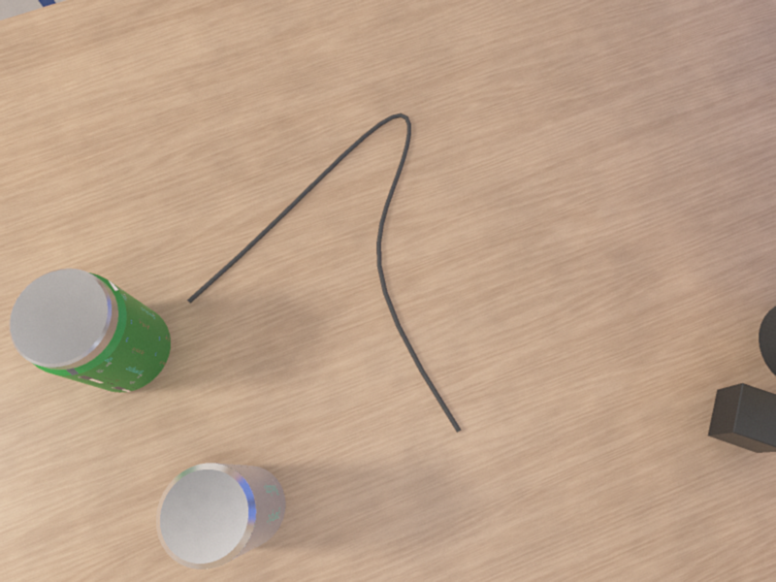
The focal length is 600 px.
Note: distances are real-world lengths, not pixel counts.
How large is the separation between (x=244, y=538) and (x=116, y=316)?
0.19m

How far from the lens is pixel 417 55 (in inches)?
25.27

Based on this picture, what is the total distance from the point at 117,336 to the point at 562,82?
0.49 metres

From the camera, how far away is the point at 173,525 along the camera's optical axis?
1.288ft

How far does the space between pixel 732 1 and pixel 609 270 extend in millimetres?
352

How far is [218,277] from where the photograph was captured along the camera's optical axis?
56.9cm

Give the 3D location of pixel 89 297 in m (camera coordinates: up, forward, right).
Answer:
(-0.005, 0.440, -0.218)

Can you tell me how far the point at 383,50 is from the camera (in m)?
0.64

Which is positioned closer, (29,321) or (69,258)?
(29,321)

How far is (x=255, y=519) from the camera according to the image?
15.65 inches

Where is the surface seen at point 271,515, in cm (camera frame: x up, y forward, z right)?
(-16.7, 44.7, -8.7)

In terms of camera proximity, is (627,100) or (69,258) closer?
(69,258)

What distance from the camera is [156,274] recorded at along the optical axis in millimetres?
573

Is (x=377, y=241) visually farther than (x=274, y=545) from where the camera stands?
Yes

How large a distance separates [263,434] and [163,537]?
0.15 m

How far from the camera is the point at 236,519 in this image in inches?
15.49

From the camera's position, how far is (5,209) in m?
0.59
